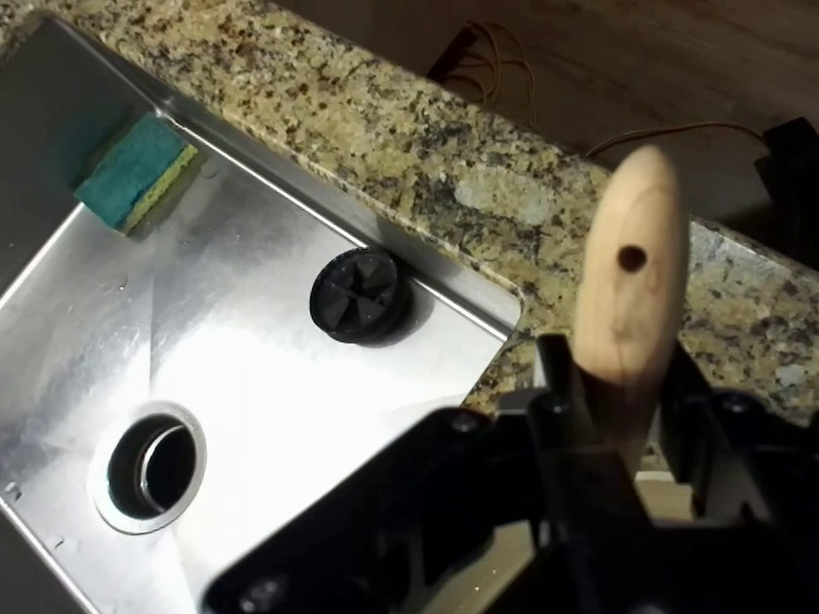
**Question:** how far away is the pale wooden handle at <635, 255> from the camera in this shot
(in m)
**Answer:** 0.136

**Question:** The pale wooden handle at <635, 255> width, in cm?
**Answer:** 2.3

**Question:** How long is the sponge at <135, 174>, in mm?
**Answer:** 109

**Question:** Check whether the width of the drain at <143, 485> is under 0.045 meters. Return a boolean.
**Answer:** False

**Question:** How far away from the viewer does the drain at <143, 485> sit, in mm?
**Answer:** 576

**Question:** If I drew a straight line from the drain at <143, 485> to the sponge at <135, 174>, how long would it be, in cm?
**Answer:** 30.0

